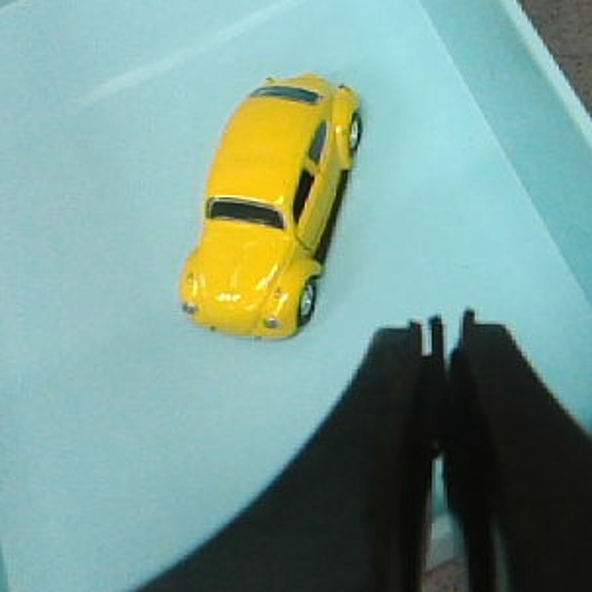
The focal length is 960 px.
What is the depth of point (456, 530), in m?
0.111
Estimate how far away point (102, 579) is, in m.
0.320
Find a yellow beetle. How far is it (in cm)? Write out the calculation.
Pixel: (284, 161)
Edges: (237, 332), (306, 75)
Apparent size = √((306 - 237)² + (332 - 75)²) = 266 px
Actual size ≈ 9.7 cm
Distance from the camera = focal length · actual size / apparent size = 960 · 9.7 / 266 = 35.0 cm
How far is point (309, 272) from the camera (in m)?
0.337
